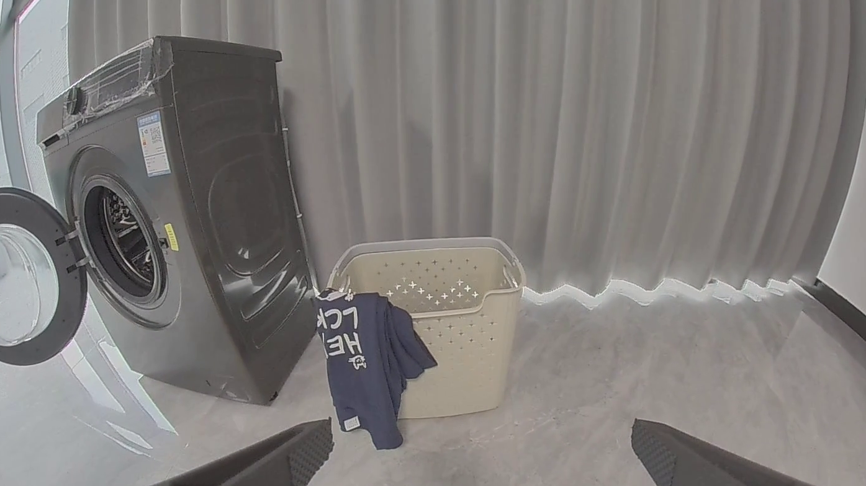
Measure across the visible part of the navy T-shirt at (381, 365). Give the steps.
Actual size ≈ 20.3 cm
Edge pixels: (327, 376), (433, 355)
Apparent size = sqrt((433 - 327)^2 + (376 - 355)^2) = 108 px
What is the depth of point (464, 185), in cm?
100.3
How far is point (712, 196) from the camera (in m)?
1.004
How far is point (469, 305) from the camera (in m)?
0.852
